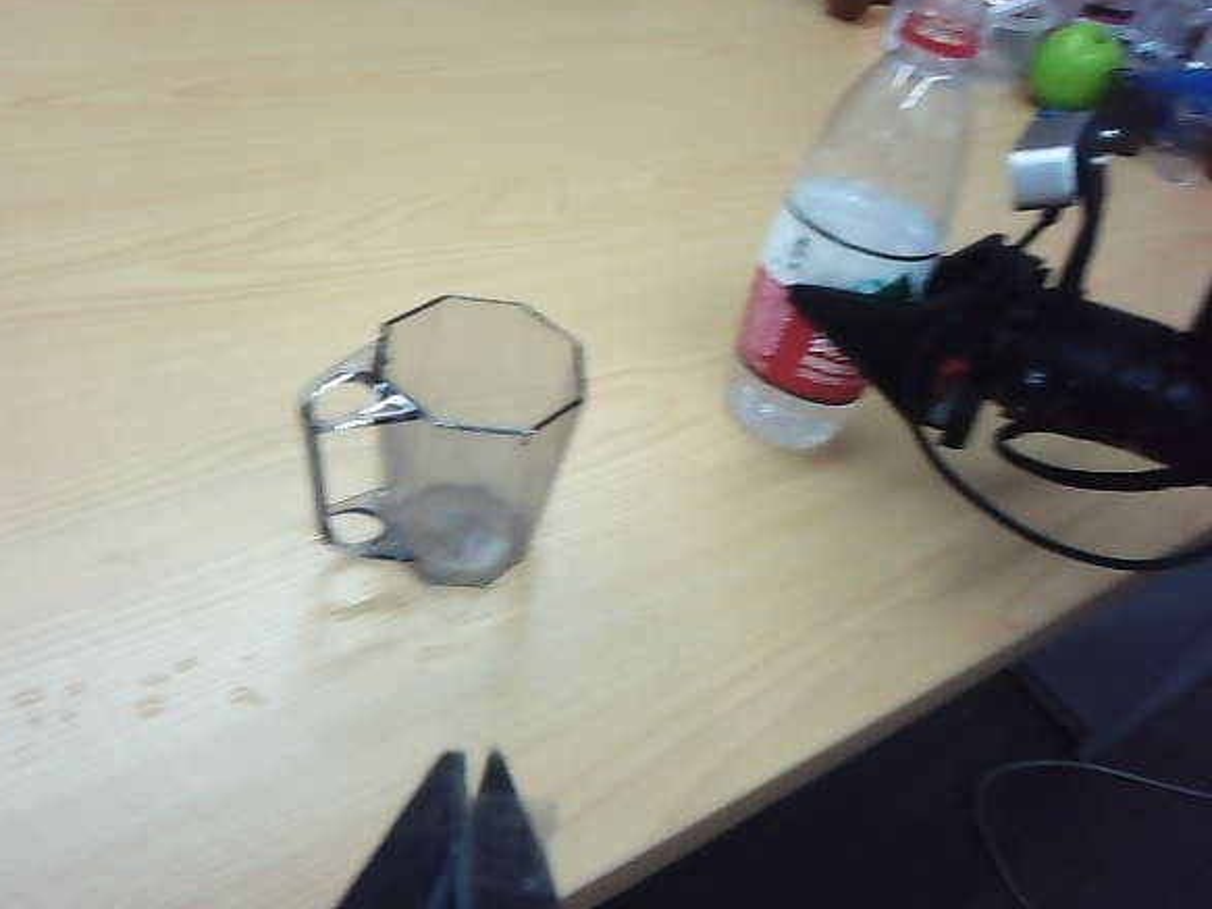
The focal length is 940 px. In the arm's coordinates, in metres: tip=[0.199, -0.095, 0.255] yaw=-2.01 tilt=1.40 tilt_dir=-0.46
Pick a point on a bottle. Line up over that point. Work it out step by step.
Bottle: pixel (863, 217)
Going straight down, the gripper lands: below the image
Gap right in the image ≈ 0.147 m
Gap up in the image ≈ 0.321 m
Image right, in the arm's axes = (cos(yaw), sin(yaw)) = (cos(-2.01), sin(-2.01)) = (-0.425, -0.905)
Image up, in the arm's axes = (-sin(yaw), cos(yaw)) = (0.905, -0.425)
Move = gap right × image right + gap up × image up = 0.147 × (-0.425, -0.905) + 0.321 × (0.905, -0.425) = (0.228, -0.269) m
Target = tip + move = (0.199, -0.095) + (0.228, -0.269) = (0.427, -0.364) m
Distance to move = √(0.228² + (-0.269)²) = 0.353 m
Lined up before the move (within 0.02 m)? 0.353 ≥ 0.02, so no
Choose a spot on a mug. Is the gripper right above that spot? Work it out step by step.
Mug: pixel (475, 379)
Going straight down, the gripper lands: below the image
Gap right in the image ≈ -0.011 m
Gap up in the image ≈ 0.264 m
Image right, in the arm's axes = (cos(yaw), sin(yaw)) = (cos(-2.01), sin(-2.01)) = (-0.425, -0.905)
Image up, in the arm's axes = (-sin(yaw), cos(yaw)) = (0.905, -0.425)
Move = gap right × image right + gap up × image up = -0.011 × (-0.425, -0.905) + 0.264 × (0.905, -0.425) = (0.244, -0.102) m
Target = tip + move = (0.199, -0.095) + (0.244, -0.102) = (0.443, -0.197) m
Distance to move = √(0.244² + (-0.102)²) = 0.264 m
Lined up (within 0.02 m)? 0.264 ≥ 0.02, so no
